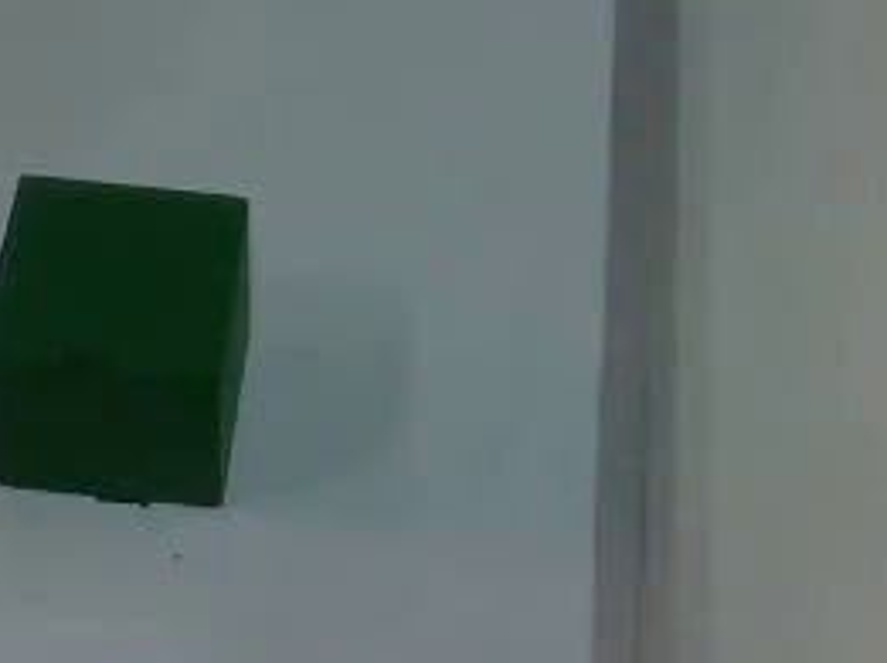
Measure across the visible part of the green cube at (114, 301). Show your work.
Real span ≈ 6.7 cm
Edge pixels: (96, 497), (126, 186)
Span in pixels = √((126 - 96)² + (497 - 186)²) = 312 px
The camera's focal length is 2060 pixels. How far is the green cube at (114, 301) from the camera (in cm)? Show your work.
Distance = focal length · real span / span in pixels = 2060 · 6.7 / 312 = 44.2 cm
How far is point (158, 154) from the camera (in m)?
0.51
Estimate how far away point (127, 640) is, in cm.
42.3
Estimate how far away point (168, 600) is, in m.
0.43
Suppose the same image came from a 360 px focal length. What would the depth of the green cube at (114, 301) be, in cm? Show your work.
Distance = focal length · real span / span in pixels = 360 · 6.7 / 312 = 7.7 cm
